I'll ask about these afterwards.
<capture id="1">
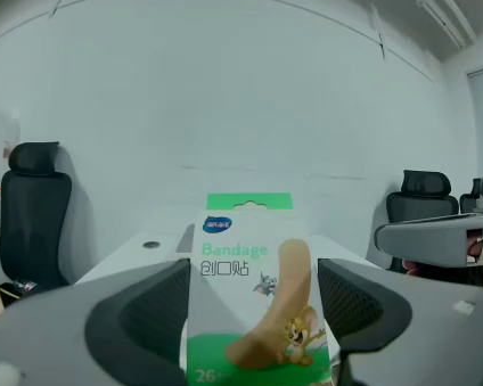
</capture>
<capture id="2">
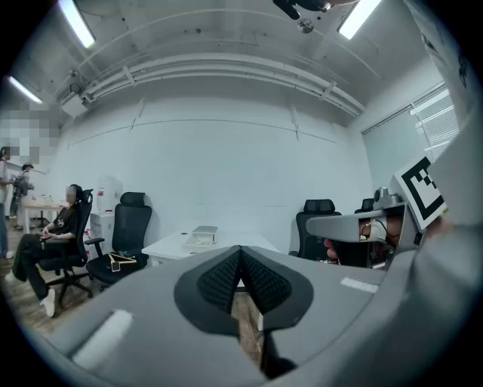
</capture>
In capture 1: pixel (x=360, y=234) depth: 91 cm.
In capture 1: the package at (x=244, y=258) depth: 9 cm.
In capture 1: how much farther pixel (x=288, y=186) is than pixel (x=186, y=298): 72 cm.
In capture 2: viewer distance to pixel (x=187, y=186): 121 cm.
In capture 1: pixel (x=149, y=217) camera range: 74 cm.
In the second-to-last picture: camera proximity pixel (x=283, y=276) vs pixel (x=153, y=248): Pixel (x=283, y=276).
